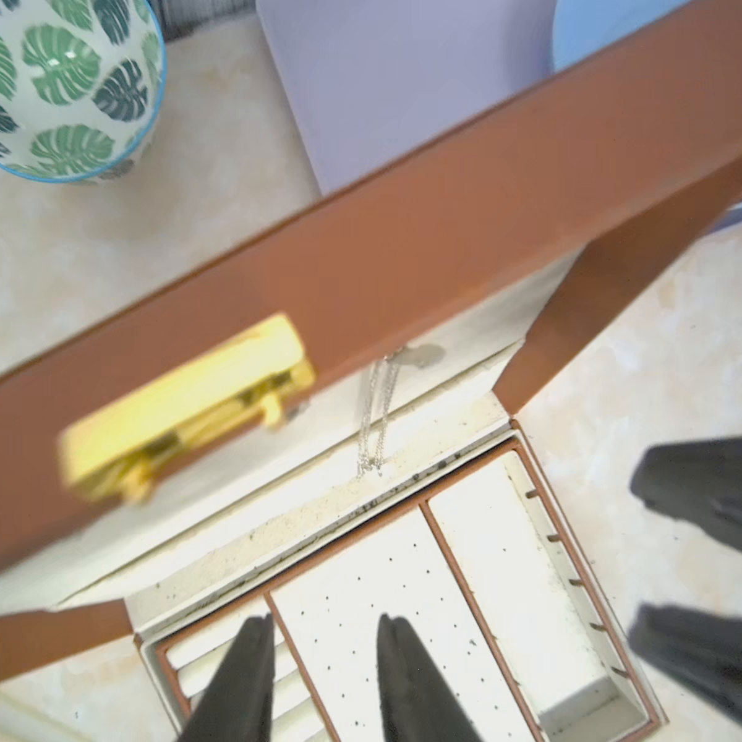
**How far should I advance the hand so its fingertips are level with the leaf-patterned bowl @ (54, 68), in centimeters? No need to be exact. Answer in JSON.**
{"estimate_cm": 26}

**Vertically, in the gripper's view, how far is the leaf-patterned bowl from the jaws' center line, in centimeters? No need to be exact. Answer in JSON. Count up as positive.**
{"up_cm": 14}

**Along the viewing direction, how far away is the lilac tray @ (388, 68), in centimeters? No need to be exact. Answer in JSON.**
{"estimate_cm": 29}

**side-to-side offset of the lilac tray @ (388, 68) from fingertips
Answer in centimeters. No need to be exact. Answer in JSON. Count left as positive.**
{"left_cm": -5}

**For alignment with the leaf-patterned bowl, would you move the gripper left or right? Answer in JSON.**
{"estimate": "left"}

